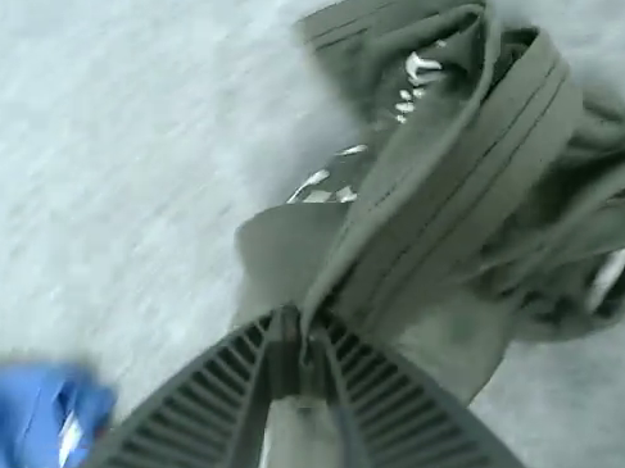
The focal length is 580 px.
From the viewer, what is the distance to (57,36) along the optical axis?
1.167ft

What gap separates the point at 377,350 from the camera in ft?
0.367

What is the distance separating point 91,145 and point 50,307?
9.7 cm

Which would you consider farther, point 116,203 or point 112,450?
point 116,203

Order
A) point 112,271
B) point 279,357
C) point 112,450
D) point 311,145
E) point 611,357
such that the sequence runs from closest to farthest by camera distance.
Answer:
point 112,450
point 279,357
point 611,357
point 311,145
point 112,271

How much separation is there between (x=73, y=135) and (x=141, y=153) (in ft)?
0.156

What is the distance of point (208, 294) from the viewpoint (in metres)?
0.317

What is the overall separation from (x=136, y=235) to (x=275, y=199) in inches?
3.33

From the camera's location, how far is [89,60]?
1.141ft

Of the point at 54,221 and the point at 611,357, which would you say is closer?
the point at 611,357

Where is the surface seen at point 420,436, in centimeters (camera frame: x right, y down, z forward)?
(1.7, 3.1, 9.0)

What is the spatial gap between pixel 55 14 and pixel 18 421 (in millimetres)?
236

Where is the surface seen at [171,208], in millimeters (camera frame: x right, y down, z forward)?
(-79, -14, 326)

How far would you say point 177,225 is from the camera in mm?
325

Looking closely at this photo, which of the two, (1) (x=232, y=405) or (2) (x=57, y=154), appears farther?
(2) (x=57, y=154)

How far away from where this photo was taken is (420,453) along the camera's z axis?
8.6 centimetres

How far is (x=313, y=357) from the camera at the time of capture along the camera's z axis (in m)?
0.121

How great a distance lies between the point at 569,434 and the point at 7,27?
39.2 centimetres

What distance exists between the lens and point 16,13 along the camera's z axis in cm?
36.6

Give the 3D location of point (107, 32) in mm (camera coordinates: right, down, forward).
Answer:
(-121, -119, 345)

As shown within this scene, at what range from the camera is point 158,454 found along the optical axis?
0.088 meters

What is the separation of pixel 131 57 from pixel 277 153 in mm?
109

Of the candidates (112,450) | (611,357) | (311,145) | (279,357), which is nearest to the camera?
(112,450)
